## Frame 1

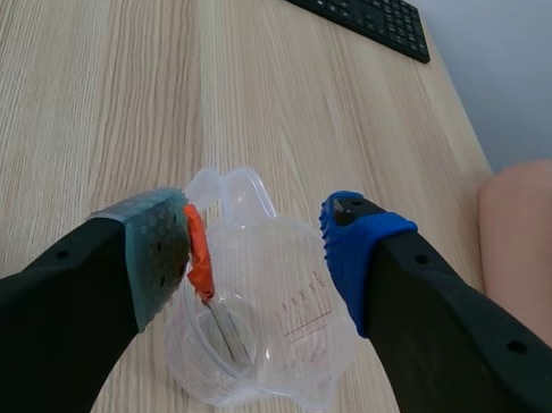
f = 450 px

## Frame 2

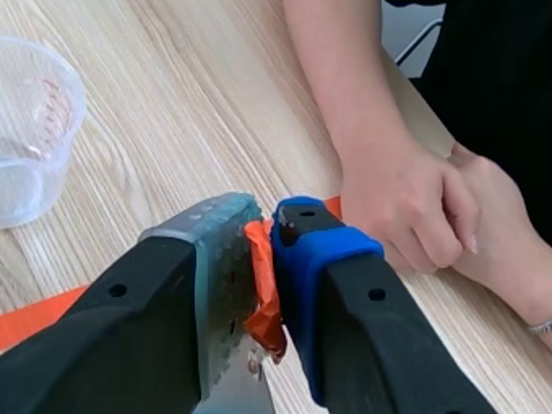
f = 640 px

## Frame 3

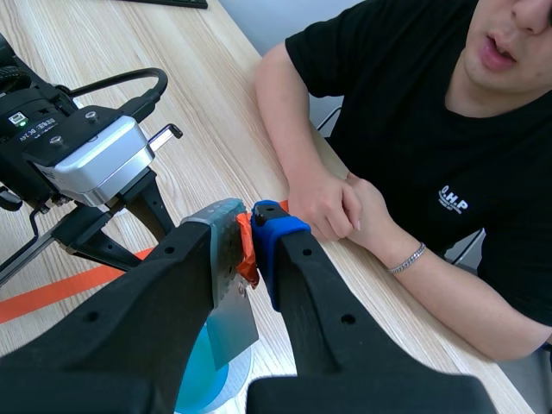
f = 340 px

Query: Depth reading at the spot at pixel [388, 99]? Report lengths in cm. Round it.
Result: ~54 cm.
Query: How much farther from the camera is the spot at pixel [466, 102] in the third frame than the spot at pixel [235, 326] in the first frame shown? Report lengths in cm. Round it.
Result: 18 cm.
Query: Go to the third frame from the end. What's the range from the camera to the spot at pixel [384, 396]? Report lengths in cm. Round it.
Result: ~32 cm.
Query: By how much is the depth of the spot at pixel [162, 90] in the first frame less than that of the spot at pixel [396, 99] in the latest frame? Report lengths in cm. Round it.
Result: 16 cm.
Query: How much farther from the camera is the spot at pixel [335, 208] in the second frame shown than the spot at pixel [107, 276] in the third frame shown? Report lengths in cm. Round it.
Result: 15 cm.
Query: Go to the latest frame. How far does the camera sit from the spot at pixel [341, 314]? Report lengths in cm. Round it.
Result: ~7 cm.
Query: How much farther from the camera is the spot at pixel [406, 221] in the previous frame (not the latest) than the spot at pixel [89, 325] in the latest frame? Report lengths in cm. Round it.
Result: 38 cm.
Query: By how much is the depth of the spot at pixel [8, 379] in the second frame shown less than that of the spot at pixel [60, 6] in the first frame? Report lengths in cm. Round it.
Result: 29 cm.
